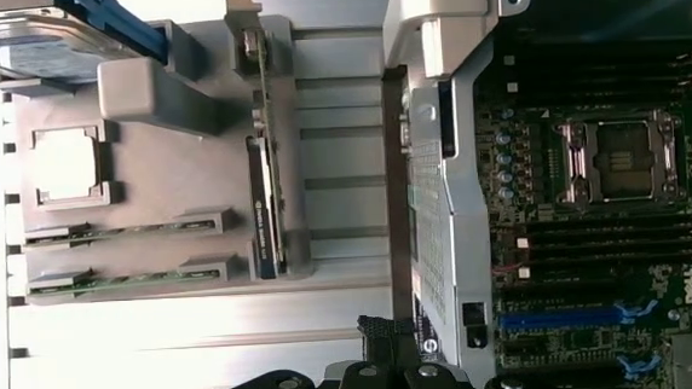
Jaw opening for the processor socket seen at (621, 158)? 86 mm
